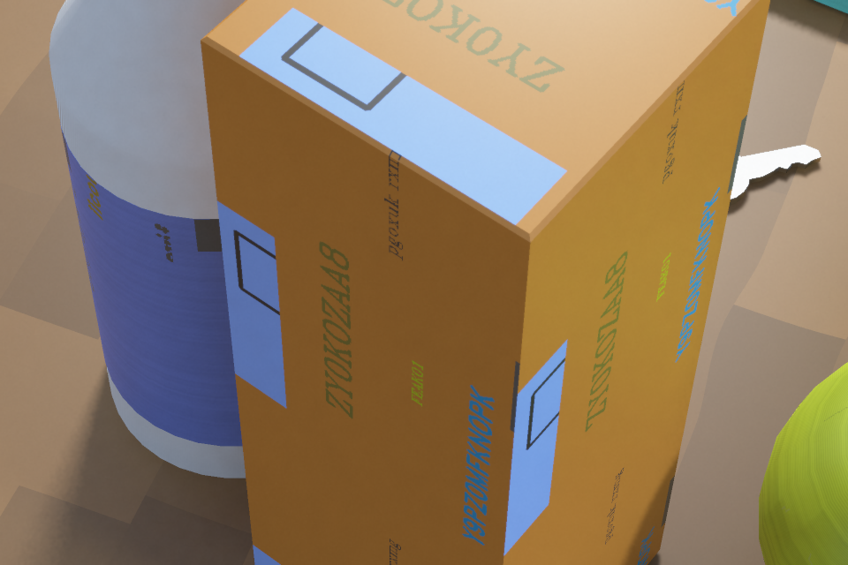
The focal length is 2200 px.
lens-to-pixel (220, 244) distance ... 46.5 cm.
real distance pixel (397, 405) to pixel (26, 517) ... 16.1 cm.
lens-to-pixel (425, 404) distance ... 39.9 cm.
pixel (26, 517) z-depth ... 53.5 cm.
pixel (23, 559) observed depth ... 52.8 cm.
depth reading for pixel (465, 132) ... 35.2 cm.
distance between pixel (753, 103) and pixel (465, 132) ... 27.9 cm.
